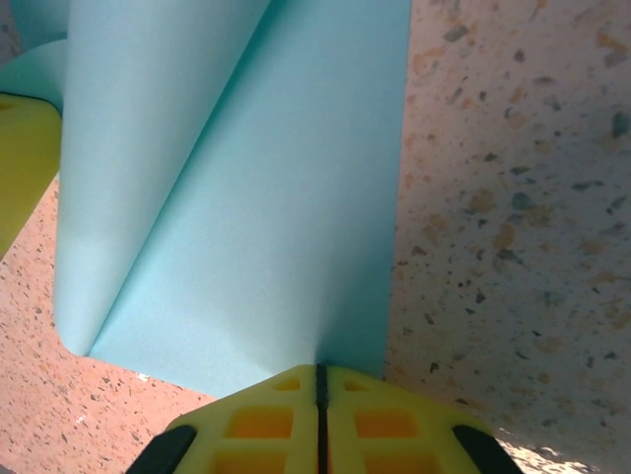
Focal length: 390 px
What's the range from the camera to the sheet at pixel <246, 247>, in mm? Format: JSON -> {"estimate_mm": 88}
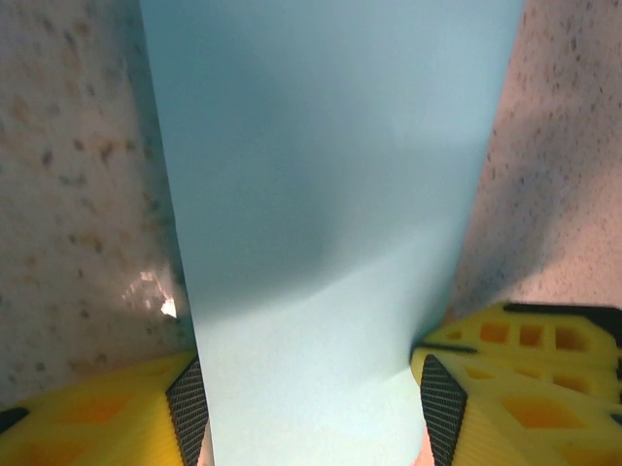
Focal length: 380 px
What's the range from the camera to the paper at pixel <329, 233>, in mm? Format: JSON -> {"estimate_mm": 104}
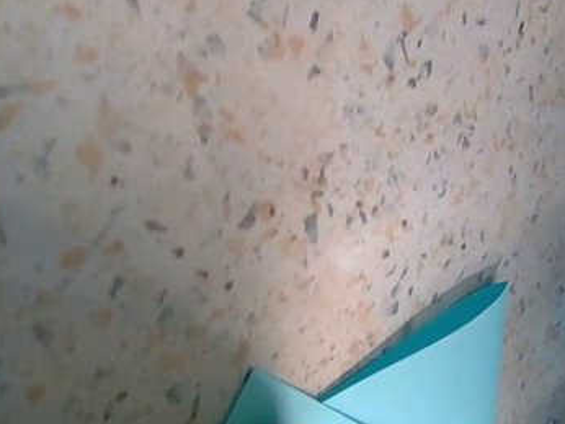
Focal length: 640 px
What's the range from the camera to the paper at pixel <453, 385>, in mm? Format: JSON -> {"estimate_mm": 126}
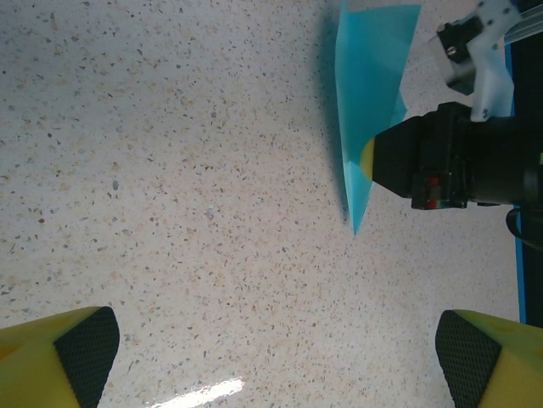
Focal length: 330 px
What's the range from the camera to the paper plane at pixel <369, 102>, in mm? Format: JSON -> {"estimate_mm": 308}
